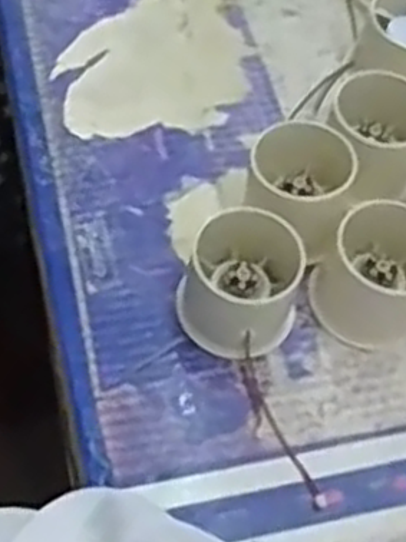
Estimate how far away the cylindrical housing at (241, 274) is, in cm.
45.6
